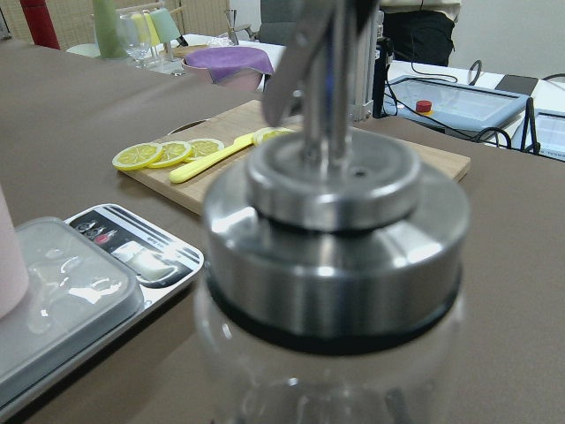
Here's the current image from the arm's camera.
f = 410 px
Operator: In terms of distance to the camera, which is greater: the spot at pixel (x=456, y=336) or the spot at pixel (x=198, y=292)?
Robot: The spot at pixel (x=198, y=292)
